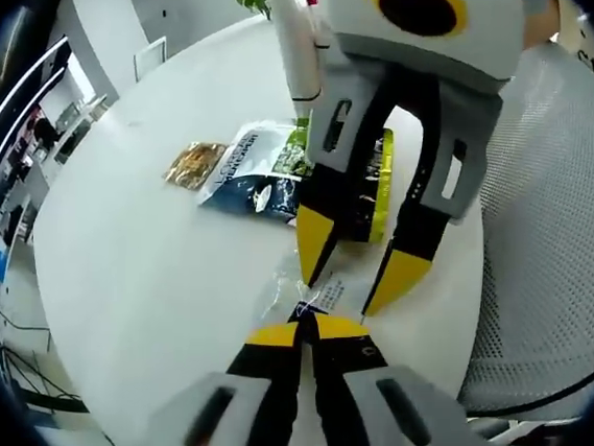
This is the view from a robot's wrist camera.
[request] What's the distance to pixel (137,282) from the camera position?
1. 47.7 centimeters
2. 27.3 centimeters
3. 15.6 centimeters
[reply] 3. 15.6 centimeters
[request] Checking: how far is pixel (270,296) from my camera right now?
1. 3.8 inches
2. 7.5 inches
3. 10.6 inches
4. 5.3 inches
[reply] 4. 5.3 inches
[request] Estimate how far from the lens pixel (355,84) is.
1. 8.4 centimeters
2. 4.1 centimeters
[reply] 1. 8.4 centimeters
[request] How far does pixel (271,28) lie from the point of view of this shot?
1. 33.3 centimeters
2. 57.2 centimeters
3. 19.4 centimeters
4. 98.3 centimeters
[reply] 2. 57.2 centimeters
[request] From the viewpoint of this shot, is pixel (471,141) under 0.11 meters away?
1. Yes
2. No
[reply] 1. Yes
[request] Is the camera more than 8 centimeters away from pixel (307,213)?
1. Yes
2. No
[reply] 1. Yes
